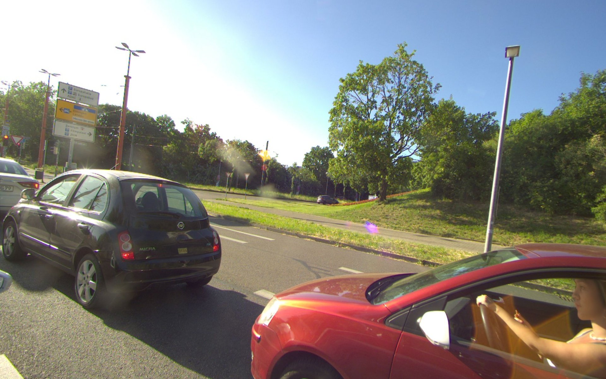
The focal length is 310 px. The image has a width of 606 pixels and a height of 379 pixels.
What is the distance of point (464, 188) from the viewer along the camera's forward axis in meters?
20.5

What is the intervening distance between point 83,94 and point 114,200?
854 inches

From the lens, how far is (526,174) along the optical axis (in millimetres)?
17804

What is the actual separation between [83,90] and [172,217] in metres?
21.9

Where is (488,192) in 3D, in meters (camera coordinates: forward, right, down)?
(18.96, 11.21, -0.30)

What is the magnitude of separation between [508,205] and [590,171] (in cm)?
416

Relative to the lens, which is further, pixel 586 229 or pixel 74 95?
pixel 74 95

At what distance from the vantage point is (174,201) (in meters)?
4.01

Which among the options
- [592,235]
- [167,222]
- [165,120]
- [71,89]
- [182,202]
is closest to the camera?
[167,222]

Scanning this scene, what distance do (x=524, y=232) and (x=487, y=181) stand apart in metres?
5.04

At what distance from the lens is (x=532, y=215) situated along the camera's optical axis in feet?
55.4

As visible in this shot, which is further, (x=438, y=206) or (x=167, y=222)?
(x=438, y=206)

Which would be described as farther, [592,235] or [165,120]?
[165,120]

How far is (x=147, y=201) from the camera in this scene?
15.2 ft

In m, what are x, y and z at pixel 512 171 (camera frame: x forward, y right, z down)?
(18.43, 12.32, -1.52)

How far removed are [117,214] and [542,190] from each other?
66.6 ft

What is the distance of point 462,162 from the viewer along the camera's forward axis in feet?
67.3

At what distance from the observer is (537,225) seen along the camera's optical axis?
15837 millimetres

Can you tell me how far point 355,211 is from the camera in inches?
963

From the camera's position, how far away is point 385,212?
2176cm

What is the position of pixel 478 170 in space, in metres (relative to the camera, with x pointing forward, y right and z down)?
(19.27, 10.78, -1.65)

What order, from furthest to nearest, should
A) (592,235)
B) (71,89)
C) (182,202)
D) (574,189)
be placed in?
(71,89) → (574,189) → (592,235) → (182,202)

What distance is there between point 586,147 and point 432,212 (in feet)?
27.7
